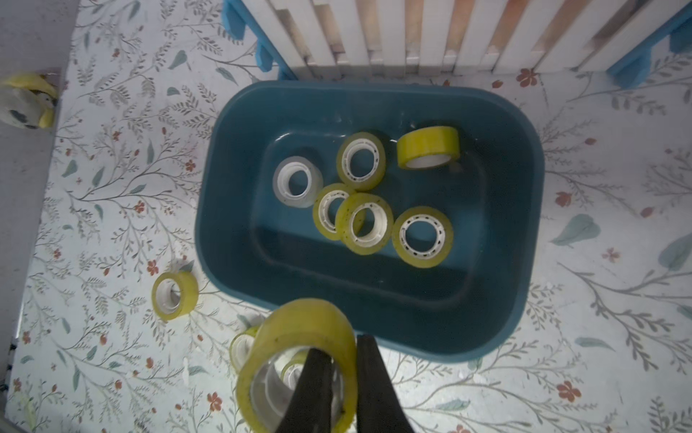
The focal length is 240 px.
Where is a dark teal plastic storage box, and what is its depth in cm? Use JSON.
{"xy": [443, 313], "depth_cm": 20.1}
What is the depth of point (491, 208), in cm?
19.9
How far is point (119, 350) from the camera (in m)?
0.305
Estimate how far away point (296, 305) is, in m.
0.092
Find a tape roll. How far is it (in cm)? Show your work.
Location: (421, 259)
Opposite edges: (393, 237), (453, 237)
Apparent size = 453 - 393 = 60 px
True size: about 4.8 cm
Depth = focal length * true size / apparent size = 240 * 4.8 / 60 = 19.2 cm
